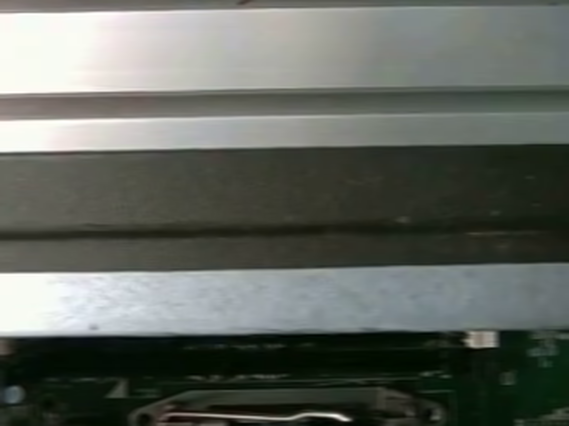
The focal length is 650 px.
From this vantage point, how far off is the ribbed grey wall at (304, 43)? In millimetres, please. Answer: 240
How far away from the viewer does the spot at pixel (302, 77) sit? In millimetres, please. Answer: 240
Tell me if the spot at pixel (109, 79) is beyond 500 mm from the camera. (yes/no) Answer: no
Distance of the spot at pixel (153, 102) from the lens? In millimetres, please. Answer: 243
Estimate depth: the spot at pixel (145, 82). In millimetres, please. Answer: 241
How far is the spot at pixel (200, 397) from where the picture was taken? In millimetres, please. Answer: 214
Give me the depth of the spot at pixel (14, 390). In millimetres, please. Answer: 208
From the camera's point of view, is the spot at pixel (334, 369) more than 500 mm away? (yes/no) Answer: no
